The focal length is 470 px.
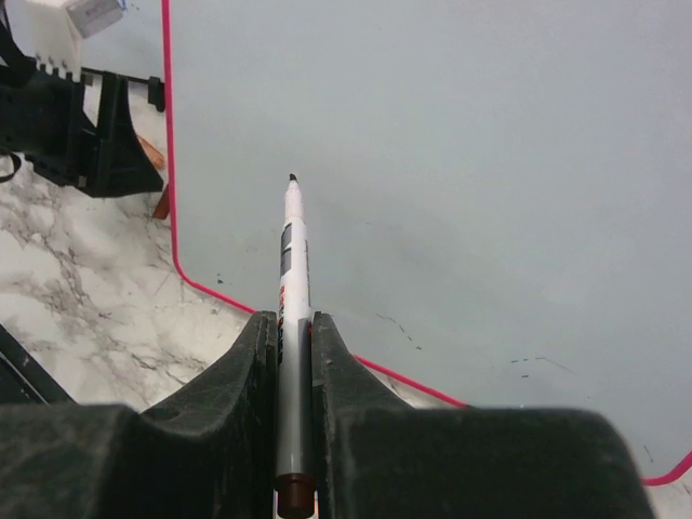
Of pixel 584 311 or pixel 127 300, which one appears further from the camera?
pixel 127 300

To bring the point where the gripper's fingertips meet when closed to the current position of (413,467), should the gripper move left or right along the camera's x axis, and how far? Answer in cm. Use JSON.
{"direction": "right", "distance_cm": 2.0}

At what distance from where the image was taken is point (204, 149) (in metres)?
0.350

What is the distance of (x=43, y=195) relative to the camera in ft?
1.706

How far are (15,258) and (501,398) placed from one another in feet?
1.671

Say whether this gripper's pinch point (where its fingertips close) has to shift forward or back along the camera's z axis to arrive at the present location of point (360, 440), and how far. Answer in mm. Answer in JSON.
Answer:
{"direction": "back", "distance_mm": 116}

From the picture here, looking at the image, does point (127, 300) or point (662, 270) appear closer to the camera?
point (662, 270)

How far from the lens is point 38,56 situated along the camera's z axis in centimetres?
35.8

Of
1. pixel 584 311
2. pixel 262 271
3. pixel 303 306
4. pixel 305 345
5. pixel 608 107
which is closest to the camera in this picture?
pixel 305 345

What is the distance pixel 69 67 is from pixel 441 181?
0.965ft

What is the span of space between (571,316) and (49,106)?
0.396m

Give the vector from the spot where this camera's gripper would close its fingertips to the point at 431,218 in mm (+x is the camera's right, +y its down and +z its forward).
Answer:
(69, -45, 151)

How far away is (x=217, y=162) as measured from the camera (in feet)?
1.150

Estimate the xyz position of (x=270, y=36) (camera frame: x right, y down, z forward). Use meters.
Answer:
(-0.047, -0.138, 0.288)

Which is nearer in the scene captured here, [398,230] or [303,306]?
[303,306]

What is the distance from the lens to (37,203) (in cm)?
51.6

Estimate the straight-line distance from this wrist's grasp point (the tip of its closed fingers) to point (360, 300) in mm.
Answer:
211

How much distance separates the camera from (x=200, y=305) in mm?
449

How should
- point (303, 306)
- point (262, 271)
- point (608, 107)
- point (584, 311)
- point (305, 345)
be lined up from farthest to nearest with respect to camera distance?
point (262, 271) > point (584, 311) > point (608, 107) > point (303, 306) > point (305, 345)

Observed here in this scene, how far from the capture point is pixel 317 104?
0.296 m

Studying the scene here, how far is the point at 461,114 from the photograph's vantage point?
261 millimetres

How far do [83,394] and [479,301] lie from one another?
0.369m

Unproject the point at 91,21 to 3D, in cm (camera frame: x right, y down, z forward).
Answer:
(-19.3, -18.1, 34.1)

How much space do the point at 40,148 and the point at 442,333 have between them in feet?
1.098

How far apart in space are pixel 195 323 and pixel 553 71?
0.357 meters

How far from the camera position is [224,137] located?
33.7cm

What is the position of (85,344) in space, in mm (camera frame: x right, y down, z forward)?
(-258, 84, 446)
